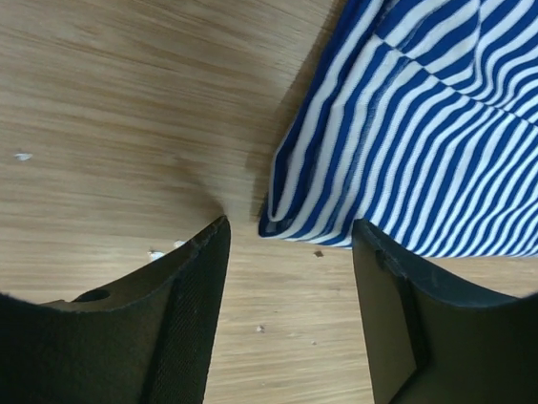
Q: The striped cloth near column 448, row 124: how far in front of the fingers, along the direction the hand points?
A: 0.03m.
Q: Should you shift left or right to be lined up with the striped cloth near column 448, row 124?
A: Right.
